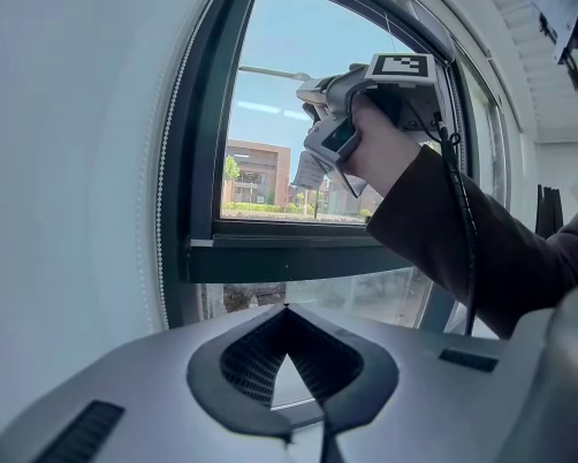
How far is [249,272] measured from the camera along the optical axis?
0.279m

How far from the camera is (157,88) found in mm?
126

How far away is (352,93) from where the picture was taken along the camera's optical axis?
0.132 metres

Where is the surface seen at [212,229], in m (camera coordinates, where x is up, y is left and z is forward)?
(0.002, 0.115, 0.249)

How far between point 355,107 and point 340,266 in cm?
27.0

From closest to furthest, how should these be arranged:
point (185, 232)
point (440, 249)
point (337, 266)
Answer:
point (440, 249)
point (185, 232)
point (337, 266)

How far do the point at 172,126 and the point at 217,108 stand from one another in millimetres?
76

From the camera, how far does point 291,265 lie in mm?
300

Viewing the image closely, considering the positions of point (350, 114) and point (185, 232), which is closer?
point (350, 114)

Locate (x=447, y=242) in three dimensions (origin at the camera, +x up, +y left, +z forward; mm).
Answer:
(-11, -139, 124)

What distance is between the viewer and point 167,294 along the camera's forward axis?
208 mm

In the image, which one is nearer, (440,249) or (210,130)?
(440,249)

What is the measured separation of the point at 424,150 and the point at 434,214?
0.199 feet

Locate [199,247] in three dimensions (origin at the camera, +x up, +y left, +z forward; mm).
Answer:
(-25, 136, 249)

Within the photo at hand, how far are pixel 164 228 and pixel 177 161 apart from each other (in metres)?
0.086

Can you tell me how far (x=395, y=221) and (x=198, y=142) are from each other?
0.266 m

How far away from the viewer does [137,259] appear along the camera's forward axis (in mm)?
151

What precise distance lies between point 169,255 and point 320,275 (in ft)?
0.828

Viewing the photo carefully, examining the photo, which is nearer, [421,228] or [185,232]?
[421,228]

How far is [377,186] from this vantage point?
0.158 m

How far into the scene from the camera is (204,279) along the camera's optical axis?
0.261 m

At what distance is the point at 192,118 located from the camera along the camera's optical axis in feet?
0.642

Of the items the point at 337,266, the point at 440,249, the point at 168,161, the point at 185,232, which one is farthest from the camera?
the point at 337,266
